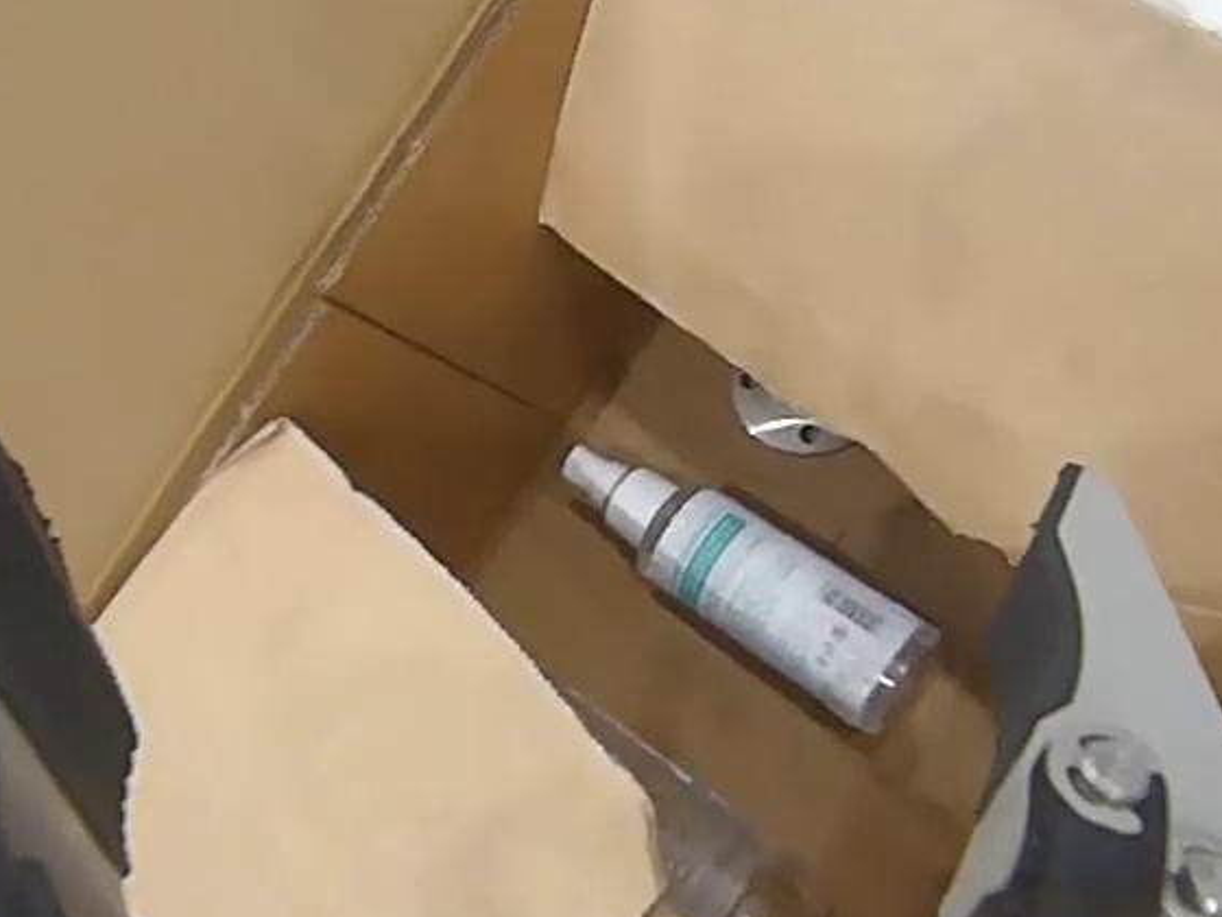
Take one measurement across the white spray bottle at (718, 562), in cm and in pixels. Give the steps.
Physical size ≈ 14.0 cm
Edge pixels: (565, 460), (908, 689)
Apparent size = √((908 − 565)² + (689 − 460)²) = 412 px
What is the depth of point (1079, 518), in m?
0.110
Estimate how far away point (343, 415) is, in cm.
32.0
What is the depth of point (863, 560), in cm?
34.6
